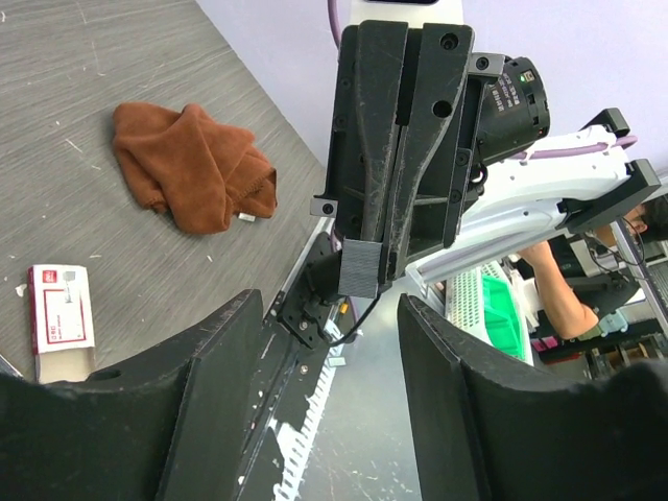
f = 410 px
Q: How far off is the spot at pixel (644, 177) from the spot at pixel (152, 213) (m)? Round it.
A: 0.49 meters
Q: How far off is the spot at pixel (137, 198) from the spot at pixel (426, 220) (m)? Round it.
A: 0.33 meters
Q: How far off is the spot at pixel (232, 388) from the spot at pixel (501, 89) (m)? Round it.
A: 0.24 meters
Q: How far is the spot at pixel (426, 220) from me, looking through this camera (m)? Round it.
A: 0.20 meters
Q: Estimate depth: the spot at pixel (644, 177). [m] Round it.
A: 0.38 meters
Q: Is the spot at pixel (232, 388) less than 0.055 meters away from where the picture was taken?
A: no
Q: Camera-to-spot at pixel (468, 347) range (m)? Round it.
A: 0.09 meters
Q: What's the depth of the spot at pixel (137, 198) in this frame (m)? Round it.
A: 0.41 meters
